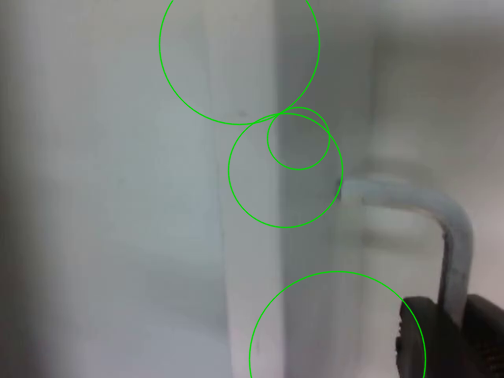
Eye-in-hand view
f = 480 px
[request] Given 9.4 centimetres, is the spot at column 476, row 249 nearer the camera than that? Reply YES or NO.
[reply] NO
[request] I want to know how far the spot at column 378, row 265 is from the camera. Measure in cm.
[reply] 16.2
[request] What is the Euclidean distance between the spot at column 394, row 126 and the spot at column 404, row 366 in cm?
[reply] 6.9
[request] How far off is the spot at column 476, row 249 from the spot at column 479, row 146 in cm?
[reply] 3.1
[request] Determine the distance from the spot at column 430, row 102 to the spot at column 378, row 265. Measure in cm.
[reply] 5.6
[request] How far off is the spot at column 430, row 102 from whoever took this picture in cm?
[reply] 13.9
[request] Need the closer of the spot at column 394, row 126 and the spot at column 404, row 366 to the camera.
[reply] spot at column 404, row 366
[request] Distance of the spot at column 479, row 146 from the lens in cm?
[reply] 13.6
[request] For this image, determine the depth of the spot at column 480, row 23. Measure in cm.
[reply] 12.7
